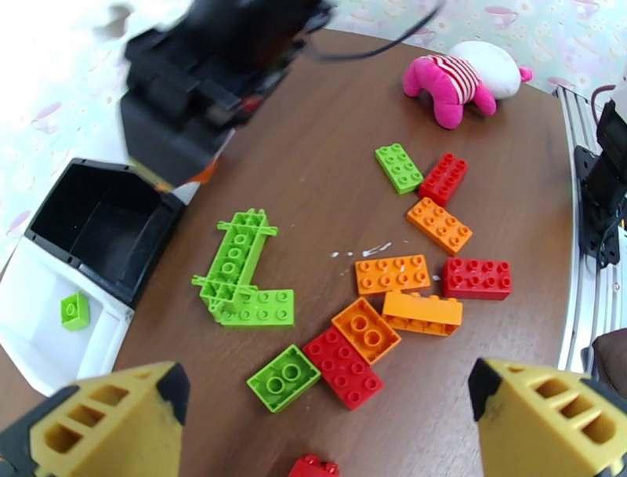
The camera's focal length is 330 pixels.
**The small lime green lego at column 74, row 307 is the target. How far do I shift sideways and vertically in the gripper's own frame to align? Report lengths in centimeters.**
26.2 centimeters left, 11.1 centimeters down

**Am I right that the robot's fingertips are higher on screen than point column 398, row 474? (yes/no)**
yes

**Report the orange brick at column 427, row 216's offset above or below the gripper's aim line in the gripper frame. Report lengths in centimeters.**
4.9 centimeters down

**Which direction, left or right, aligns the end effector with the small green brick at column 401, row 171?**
right

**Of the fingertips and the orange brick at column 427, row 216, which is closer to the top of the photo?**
the orange brick at column 427, row 216

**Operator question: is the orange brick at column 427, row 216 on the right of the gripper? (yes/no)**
yes

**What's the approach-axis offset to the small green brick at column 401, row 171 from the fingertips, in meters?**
0.281 meters

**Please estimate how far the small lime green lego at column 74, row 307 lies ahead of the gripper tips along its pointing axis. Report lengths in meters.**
0.140 meters

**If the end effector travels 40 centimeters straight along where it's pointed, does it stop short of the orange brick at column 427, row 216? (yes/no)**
no

